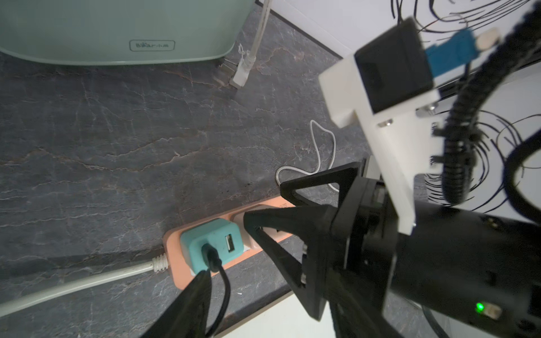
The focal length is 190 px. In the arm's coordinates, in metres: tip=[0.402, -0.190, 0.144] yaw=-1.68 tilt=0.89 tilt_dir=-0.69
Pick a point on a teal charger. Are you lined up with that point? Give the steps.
Teal charger: pixel (218, 233)
Where the gripper would land if it went straight down: (220, 256)
Gap right in the image ~ 0.002 m
Gap up in the image ~ 0.016 m
Image right, in the arm's axes = (cos(yaw), sin(yaw)) = (cos(-1.68), sin(-1.68)) = (-0.109, -0.994)
Image up, in the arm's axes = (-sin(yaw), cos(yaw)) = (0.994, -0.109)
Move = gap right * image right + gap up * image up = 0.002 * (-0.109, -0.994) + 0.016 * (0.994, -0.109) = (0.016, -0.004) m
Target = tip + move = (0.402, -0.190) + (0.016, -0.004) = (0.418, -0.194) m
Distance to move = sqrt(0.016**2 + (-0.004)**2) = 0.016 m
Lined up (within 0.02 m)? 0.016 < 0.02, so yes
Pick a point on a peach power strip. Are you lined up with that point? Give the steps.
Peach power strip: pixel (181, 273)
Where the gripper would land if it went straight down: (220, 256)
Gap right in the image ~ -0.019 m
Gap up in the image ~ -0.018 m
Image right, in the arm's axes = (cos(yaw), sin(yaw)) = (cos(-1.68), sin(-1.68)) = (-0.109, -0.994)
Image up, in the arm's axes = (-sin(yaw), cos(yaw)) = (0.994, -0.109)
Move = gap right * image right + gap up * image up = -0.019 * (-0.109, -0.994) + (-0.018) * (0.994, -0.109) = (-0.016, 0.021) m
Target = tip + move = (0.402, -0.190) + (-0.016, 0.021) = (0.386, -0.169) m
Distance to move = sqrt((-0.016)**2 + 0.021**2) = 0.026 m
Lined up (within 0.02 m)? 0.026 >= 0.02, so no
